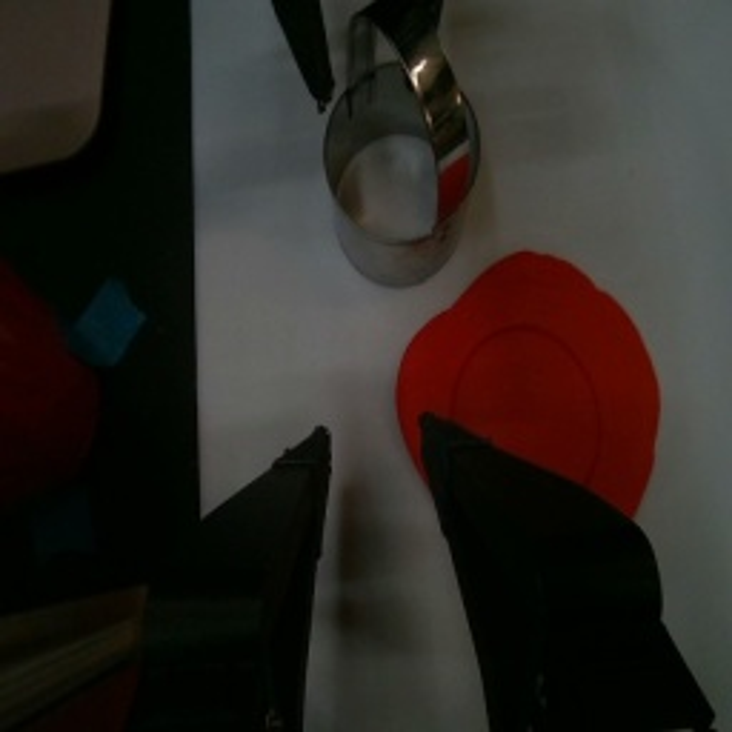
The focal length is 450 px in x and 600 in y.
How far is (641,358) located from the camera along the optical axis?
168 mm

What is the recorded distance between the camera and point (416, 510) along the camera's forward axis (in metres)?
0.169

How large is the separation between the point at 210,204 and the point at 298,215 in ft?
0.133

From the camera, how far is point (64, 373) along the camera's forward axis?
16.1cm

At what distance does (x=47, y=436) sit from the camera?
15.3 cm

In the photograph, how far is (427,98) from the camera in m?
0.120

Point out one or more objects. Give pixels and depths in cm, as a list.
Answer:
- cutter (401, 178): 19.2 cm
- smooth white board (287, 344): 18.4 cm
- white cutting board (287, 315): 18.6 cm
- red dough (530, 387): 16.9 cm

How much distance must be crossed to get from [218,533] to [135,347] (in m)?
0.129

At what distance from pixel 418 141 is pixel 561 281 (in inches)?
2.95

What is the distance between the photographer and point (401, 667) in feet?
0.524

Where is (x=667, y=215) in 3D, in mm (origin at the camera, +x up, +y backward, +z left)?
(47, -182, -124)

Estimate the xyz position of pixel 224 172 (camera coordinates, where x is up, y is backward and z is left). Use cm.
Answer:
(6.6, -20.0, 6.4)

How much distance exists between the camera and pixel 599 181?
0.187 metres

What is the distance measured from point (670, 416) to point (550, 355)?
0.048 m

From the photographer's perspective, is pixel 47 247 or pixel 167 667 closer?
pixel 167 667

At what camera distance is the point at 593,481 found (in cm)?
16.2

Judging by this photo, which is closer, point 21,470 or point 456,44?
point 21,470

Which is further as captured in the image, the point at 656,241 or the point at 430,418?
the point at 656,241
